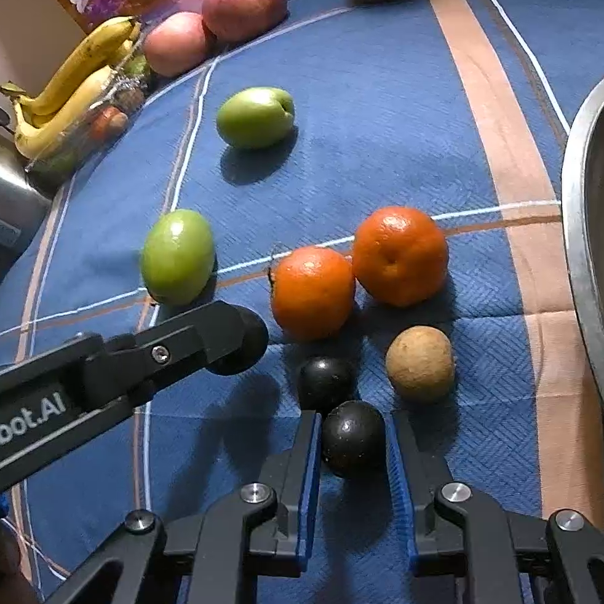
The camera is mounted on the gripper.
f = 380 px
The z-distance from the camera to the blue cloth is 173 mm.
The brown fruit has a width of 23 mm.
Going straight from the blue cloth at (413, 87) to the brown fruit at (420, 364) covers 151 mm.
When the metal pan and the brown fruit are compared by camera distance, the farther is the brown fruit.
